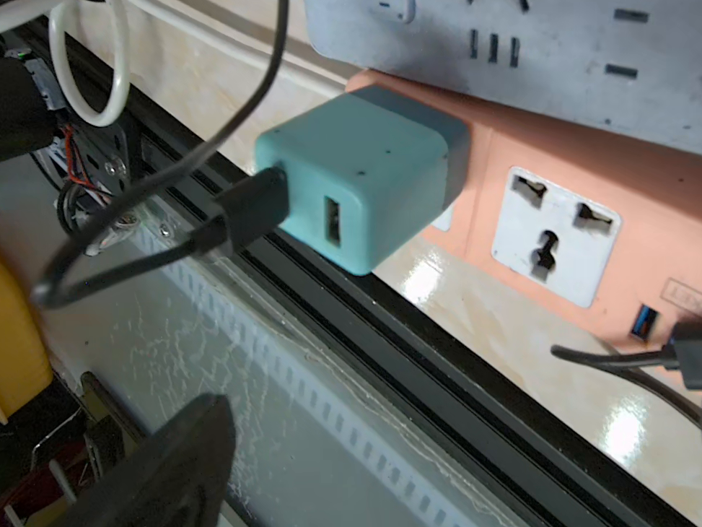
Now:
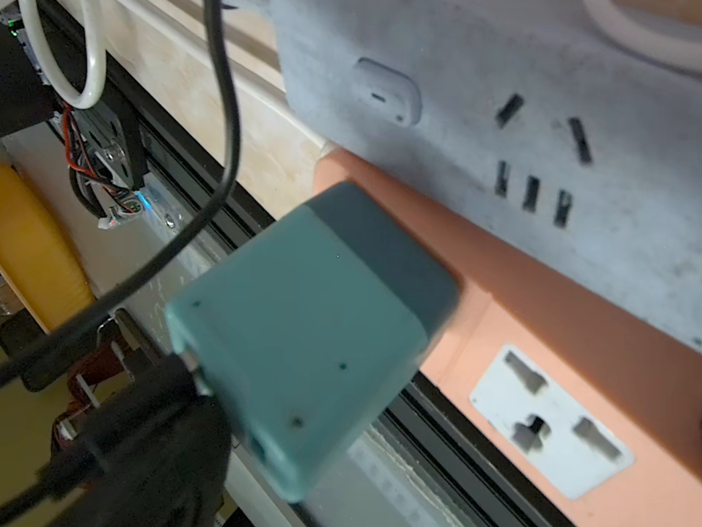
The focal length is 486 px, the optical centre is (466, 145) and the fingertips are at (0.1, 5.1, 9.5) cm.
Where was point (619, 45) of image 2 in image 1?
out of view
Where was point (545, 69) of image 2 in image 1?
out of view
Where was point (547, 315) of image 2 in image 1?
[530, 132]
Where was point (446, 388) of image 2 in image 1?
[469, 260]
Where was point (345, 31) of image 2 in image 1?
out of view
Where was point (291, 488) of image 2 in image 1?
[359, 240]
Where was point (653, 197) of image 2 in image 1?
[567, 20]
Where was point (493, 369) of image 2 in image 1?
[506, 205]
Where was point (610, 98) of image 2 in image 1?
out of view
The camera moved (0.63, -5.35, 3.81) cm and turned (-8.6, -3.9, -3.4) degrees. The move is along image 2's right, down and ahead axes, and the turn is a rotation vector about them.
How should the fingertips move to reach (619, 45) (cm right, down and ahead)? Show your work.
Same point in image 1: out of view, so can't triangulate
Depth by eye ≈ 7.5 cm
Right of the camera = (x − centre x) × depth / focal length = (619 − 466) × 7.5 / 486 = 2.4 cm
Down from the camera = (y − centre y) × depth / focal length = (45 − 145) × 7.5 / 486 = -1.5 cm
From the fingertips = (right, down, depth) − fingertips = (2.4, -1.5, 7.5) − (0.1, 5.1, 9.5) = (2.3, -6.6, -2.0) cm
Would closing now pinch that exact spot? no
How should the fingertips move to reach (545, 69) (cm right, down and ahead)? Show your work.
Same point in image 1: out of view, so can't triangulate
Depth by eye ≈ 8.0 cm
Right of the camera = (x − centre x) × depth / focal length = (545 − 466) × 8.0 / 486 = 1.3 cm
Down from the camera = (y − centre y) × depth / focal length = (69 − 145) × 8.0 / 486 = -1.3 cm
From the fingertips = (right, down, depth) − fingertips = (1.3, -1.3, 8.0) − (0.1, 5.1, 9.5) = (1.2, -6.4, -1.5) cm
Would closing now pinch that exact spot? no
